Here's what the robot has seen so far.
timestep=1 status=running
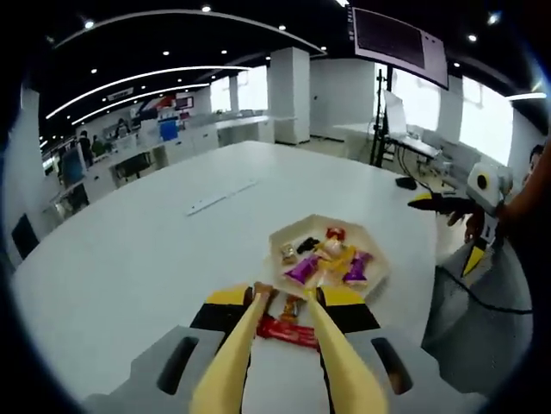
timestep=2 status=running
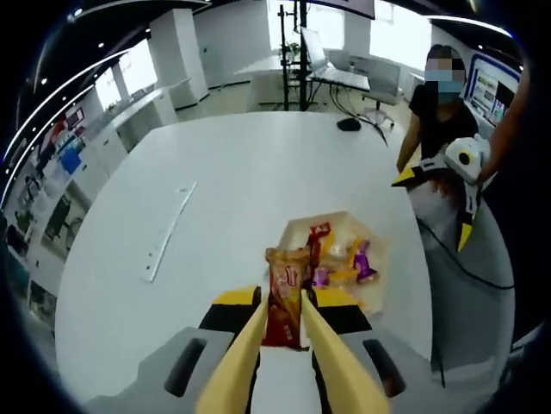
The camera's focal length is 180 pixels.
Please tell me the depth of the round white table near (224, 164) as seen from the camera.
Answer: 50.6 cm
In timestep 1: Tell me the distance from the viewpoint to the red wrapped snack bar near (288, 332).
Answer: 19.5 cm
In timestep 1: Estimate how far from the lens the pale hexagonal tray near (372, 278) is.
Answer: 26.6 cm
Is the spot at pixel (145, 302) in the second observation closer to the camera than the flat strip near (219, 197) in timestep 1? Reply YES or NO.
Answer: YES
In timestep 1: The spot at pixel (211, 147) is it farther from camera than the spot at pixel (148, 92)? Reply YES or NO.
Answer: NO
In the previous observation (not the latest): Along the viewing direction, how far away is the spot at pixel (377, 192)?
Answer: 54.4 cm
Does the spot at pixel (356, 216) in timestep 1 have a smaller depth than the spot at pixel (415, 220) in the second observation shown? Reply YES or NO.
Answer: NO
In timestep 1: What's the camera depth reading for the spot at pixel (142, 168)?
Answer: 232.1 cm
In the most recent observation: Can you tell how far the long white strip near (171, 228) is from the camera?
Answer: 37.8 cm
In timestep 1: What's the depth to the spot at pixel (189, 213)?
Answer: 45.6 cm
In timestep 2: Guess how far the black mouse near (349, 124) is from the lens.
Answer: 58.2 cm
